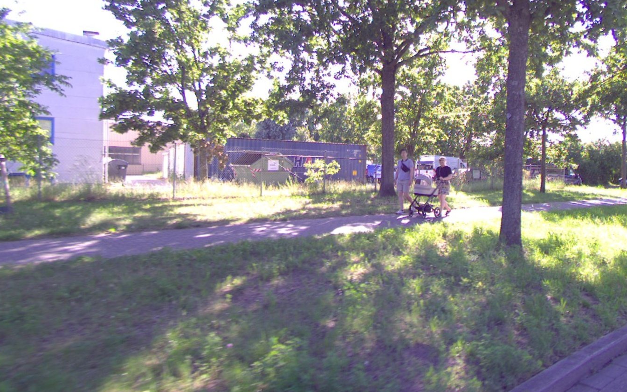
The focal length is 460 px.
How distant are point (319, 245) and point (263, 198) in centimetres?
850

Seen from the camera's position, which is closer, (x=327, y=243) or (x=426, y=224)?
(x=327, y=243)

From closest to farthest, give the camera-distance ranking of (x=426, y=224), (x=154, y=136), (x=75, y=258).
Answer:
(x=75, y=258) < (x=426, y=224) < (x=154, y=136)

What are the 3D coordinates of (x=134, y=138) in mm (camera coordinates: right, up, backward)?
(-5964, 1838, -15664)

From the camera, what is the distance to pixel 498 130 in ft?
99.0

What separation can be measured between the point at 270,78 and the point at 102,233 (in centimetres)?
1023

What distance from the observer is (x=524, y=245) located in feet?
24.9

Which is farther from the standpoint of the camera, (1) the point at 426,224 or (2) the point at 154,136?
(2) the point at 154,136

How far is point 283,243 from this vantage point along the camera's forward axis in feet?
23.7

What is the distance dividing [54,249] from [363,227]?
18.8 ft

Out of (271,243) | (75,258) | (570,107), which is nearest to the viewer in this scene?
(75,258)

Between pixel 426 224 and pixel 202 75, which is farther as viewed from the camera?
pixel 202 75

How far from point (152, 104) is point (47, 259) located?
9.73 m

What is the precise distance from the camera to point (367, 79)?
19013 mm

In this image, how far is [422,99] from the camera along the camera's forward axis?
76.1 feet

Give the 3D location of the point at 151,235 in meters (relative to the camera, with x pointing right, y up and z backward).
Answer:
(-2.86, -0.66, -8.36)

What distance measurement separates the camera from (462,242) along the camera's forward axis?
8.10 m

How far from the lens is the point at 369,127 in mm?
25494

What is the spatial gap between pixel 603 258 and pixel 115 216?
30.0ft

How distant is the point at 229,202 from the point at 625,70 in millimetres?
14249

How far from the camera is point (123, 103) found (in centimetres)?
1582

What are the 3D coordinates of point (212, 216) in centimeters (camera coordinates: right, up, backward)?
(-231, -45, -1078)

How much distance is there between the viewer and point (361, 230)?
28.6 ft
